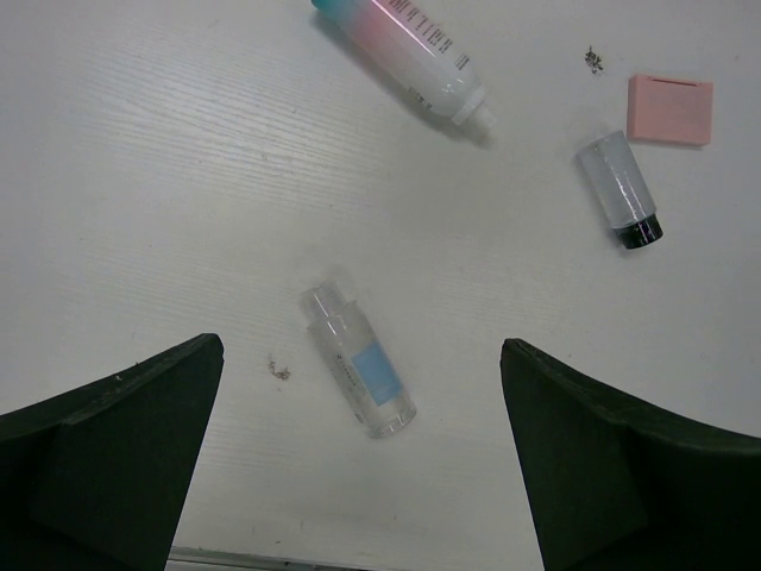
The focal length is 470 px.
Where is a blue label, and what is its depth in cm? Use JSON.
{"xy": [373, 368], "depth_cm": 31.5}
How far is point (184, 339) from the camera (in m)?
0.329
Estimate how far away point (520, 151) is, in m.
0.371
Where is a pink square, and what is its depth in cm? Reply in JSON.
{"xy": [670, 110], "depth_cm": 38.9}
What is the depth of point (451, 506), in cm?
36.8
